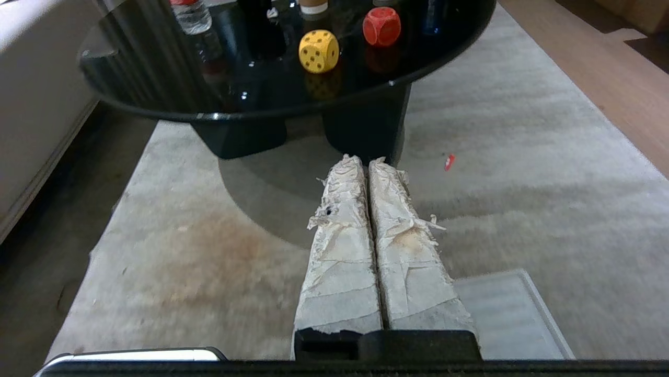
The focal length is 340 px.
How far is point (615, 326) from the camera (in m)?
0.652
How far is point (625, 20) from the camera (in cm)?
139.4
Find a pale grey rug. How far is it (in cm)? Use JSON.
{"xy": [549, 199], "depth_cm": 86.0}
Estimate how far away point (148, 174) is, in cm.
110.4
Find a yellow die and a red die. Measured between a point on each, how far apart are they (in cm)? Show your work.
Yellow die: at (319, 45), depth ≈ 52.6 cm
Red die: at (382, 26), depth ≈ 56.7 cm
Difference across the image ≈ 11.6 cm
Depth difference = 56.7 - 52.6 = 4.1 cm
Distance = sqrt(difference across the image^2 + depth difference^2) = sqrt(11.6^2 + 4.1^2) = 12.3 cm
